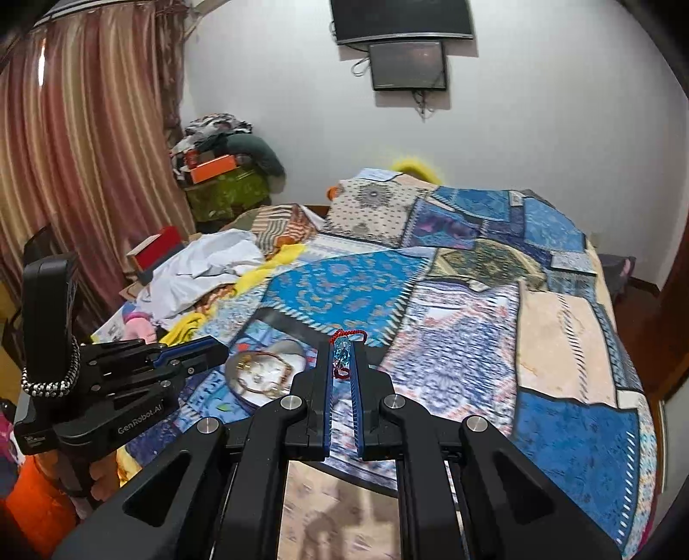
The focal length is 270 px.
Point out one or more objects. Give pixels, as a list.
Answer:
- necklace (342, 358)

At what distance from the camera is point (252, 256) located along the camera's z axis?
36.24 inches

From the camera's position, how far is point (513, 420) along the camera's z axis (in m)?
0.178

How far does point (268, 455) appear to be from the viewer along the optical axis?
56mm

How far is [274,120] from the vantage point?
1.500 m

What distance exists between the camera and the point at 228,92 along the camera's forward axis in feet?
4.781

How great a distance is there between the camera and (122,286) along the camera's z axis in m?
1.312

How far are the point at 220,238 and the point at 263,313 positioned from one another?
2.361ft

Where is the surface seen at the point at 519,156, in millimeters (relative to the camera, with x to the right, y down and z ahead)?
(983, -686, 1048)

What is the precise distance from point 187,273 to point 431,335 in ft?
2.536

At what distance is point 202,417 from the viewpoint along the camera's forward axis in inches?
10.09

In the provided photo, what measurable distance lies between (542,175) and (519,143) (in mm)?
224

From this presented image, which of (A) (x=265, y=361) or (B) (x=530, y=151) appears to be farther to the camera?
(B) (x=530, y=151)

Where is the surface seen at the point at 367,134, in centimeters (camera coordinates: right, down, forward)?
(18.0, -86.8, 135.7)

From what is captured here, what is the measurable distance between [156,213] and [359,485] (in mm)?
1914

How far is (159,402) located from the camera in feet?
0.367

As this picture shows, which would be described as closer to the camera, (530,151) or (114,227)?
(530,151)

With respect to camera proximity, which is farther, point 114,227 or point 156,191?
point 156,191
